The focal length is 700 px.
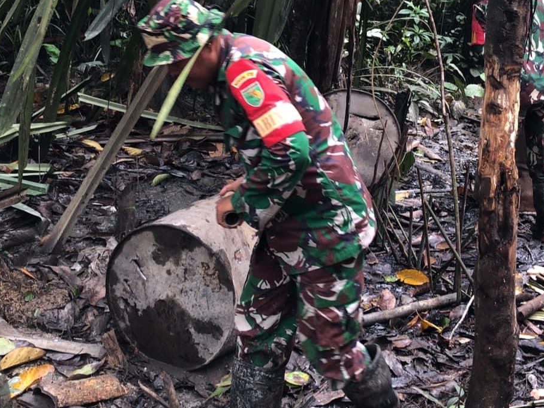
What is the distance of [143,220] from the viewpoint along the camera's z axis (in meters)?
4.20

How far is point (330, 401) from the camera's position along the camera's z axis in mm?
2908

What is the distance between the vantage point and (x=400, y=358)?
10.4 feet

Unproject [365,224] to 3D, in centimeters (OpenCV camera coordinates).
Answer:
(32, 7, 239)

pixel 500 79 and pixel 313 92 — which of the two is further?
pixel 313 92

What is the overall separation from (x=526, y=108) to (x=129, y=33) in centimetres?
326

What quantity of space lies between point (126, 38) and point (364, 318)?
11.3 ft

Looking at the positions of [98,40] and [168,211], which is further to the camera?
[98,40]

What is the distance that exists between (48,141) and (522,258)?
3.08 meters

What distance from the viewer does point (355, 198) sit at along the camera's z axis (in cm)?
236

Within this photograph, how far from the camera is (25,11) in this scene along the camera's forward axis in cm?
575

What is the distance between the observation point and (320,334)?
2.42 metres

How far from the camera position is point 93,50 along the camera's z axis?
6122 millimetres

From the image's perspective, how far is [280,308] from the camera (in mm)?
2535

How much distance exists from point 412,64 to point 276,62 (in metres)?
5.29

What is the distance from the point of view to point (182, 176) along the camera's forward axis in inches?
188

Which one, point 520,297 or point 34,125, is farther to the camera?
point 34,125

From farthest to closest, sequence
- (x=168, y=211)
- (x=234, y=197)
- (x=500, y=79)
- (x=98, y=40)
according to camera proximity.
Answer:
(x=98, y=40), (x=168, y=211), (x=234, y=197), (x=500, y=79)

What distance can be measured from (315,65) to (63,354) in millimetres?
2067

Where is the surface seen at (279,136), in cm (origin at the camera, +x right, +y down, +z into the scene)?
(2, -20, 207)

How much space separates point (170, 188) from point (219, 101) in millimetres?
2422

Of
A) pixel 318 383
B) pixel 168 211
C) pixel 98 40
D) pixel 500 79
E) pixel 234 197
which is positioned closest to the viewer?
pixel 500 79

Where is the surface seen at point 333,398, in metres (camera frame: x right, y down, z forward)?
(0.26, 0.81, 2.92)
